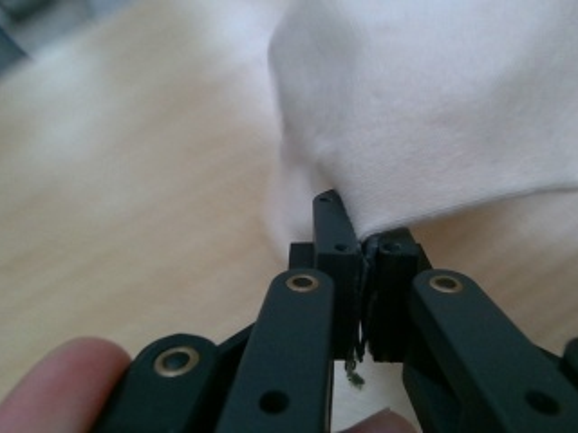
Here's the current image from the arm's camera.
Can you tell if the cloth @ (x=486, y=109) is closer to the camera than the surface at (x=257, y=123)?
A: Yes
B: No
A
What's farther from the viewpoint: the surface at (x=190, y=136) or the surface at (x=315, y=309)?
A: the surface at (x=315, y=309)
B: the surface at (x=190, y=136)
B
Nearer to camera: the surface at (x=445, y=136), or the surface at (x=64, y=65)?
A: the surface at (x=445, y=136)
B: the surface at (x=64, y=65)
A
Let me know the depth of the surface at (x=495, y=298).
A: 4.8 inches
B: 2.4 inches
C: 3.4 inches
A
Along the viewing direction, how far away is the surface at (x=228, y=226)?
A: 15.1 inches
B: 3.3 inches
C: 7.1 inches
C
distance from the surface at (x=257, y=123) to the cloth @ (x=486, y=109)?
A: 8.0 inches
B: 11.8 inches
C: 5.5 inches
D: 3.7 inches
C
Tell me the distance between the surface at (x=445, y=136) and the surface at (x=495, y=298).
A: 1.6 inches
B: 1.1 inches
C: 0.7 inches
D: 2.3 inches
D
